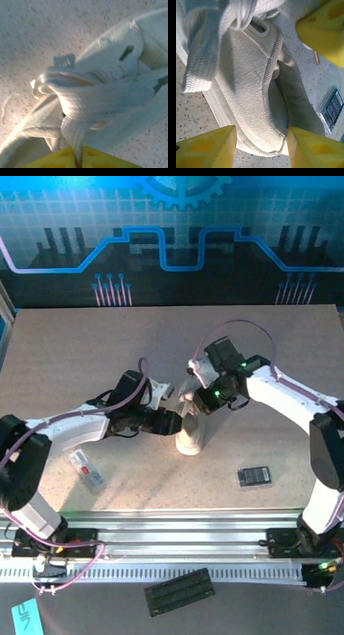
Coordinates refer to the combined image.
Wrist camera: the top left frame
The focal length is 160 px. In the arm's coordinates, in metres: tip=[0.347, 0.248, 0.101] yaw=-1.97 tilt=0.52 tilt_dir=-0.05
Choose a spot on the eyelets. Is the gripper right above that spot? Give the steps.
Eyelets: at (126, 53)
Spot straight below the gripper: (92, 127)
Error right in the picture ≈ 0.033 m
Error up in the picture ≈ 0.070 m
Picture right, in the arm's axes = (cos(yaw), sin(yaw)) = (cos(-1.97), sin(-1.97)) = (-0.389, -0.921)
Picture up, in the arm's axes = (-sin(yaw), cos(yaw)) = (0.921, -0.389)
Move = error right * picture right + error up * picture up = 0.033 * (-0.389, -0.921) + 0.070 * (0.921, -0.389) = (0.052, -0.058) m
Goal = tip + move = (0.347, 0.248) + (0.052, -0.058) = (0.399, 0.190) m
Length of the move = sqrt(0.052^2 + (-0.058)^2) = 0.078 m
Lined up (within 0.02 m)? 0.078 >= 0.02, so no
